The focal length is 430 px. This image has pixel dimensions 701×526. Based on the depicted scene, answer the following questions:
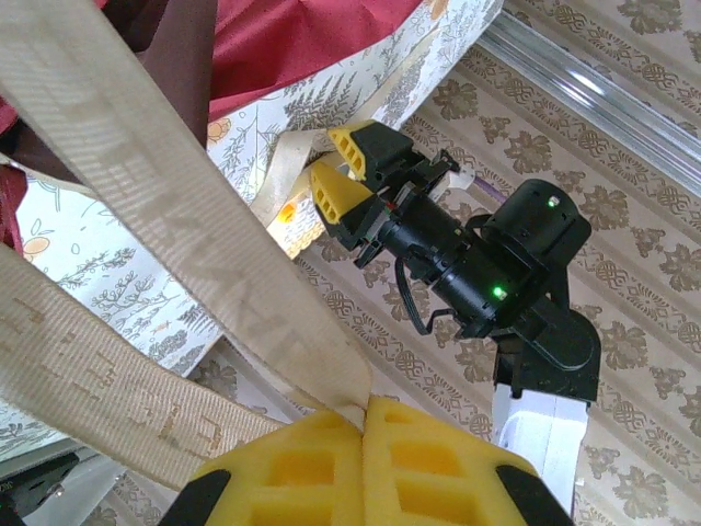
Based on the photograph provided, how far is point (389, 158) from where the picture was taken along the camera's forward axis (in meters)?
0.334

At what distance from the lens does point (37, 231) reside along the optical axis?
8.14 inches

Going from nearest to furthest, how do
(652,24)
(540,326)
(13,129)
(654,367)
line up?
(13,129), (540,326), (652,24), (654,367)

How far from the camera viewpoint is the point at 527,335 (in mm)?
308

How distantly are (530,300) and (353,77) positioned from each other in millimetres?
236

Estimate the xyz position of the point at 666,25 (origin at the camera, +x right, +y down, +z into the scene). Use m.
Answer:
(0.352, -0.268, 0.477)

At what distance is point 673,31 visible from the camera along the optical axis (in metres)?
0.477

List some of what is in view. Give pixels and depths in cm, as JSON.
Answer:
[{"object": "ribbon", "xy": [165, 209], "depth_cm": 7.2}]

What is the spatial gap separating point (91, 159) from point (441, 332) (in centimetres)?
58.4

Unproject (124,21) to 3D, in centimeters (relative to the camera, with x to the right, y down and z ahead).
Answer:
(-6.2, -6.6, 11.4)

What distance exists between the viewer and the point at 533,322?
12.21 inches

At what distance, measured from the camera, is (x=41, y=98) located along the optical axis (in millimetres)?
63

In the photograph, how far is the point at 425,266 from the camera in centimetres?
33.7

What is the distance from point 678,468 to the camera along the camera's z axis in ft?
1.810

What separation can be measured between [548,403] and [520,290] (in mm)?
84

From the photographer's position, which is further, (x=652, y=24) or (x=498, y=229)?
(x=652, y=24)

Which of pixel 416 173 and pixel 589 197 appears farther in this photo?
pixel 589 197
